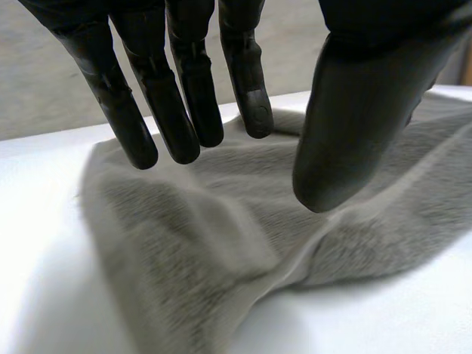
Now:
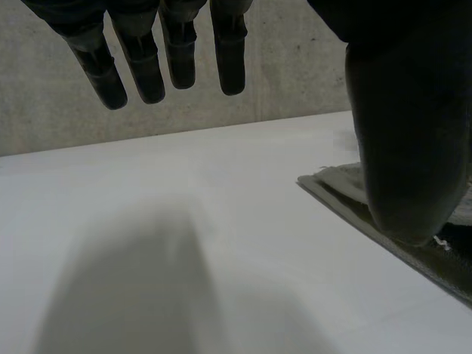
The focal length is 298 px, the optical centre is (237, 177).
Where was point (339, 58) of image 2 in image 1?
out of view
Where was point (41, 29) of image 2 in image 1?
out of view
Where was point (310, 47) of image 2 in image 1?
out of view
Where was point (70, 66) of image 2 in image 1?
out of view
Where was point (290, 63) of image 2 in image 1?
out of view
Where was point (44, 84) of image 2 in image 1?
out of view
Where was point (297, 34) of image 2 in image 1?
out of view
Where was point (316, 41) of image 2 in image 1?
out of view
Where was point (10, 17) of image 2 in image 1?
out of view
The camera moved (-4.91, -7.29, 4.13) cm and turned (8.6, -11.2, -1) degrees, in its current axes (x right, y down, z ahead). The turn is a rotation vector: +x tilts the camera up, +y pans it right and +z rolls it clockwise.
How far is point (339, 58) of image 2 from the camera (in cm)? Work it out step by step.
Match in image 1: out of view, so can't triangulate
Depth ≈ 67.6 cm
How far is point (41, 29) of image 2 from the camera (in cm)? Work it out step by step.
Match in image 1: out of view, so can't triangulate
Depth ≈ 48.8 cm
